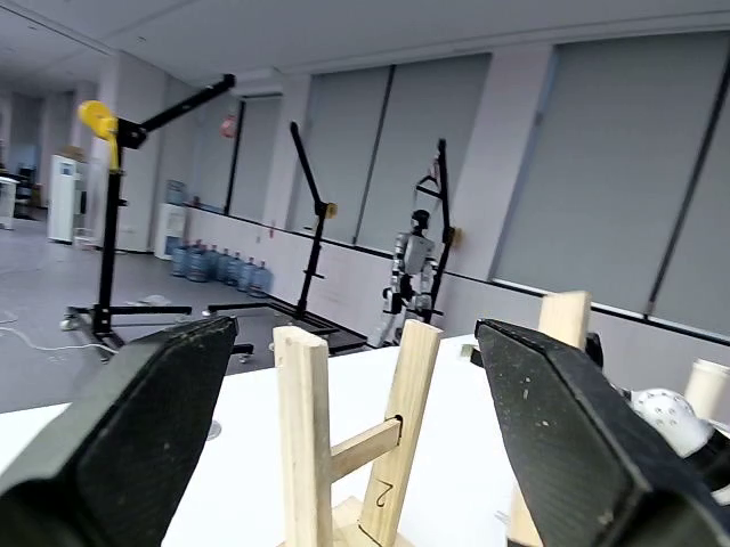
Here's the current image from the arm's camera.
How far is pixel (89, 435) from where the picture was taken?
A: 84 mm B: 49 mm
B
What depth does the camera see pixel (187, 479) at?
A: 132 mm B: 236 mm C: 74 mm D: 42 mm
C
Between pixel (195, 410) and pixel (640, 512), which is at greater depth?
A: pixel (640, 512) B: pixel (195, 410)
B
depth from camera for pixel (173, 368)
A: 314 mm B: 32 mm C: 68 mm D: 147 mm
C
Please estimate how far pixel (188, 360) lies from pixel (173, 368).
6 mm
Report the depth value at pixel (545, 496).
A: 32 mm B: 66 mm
B
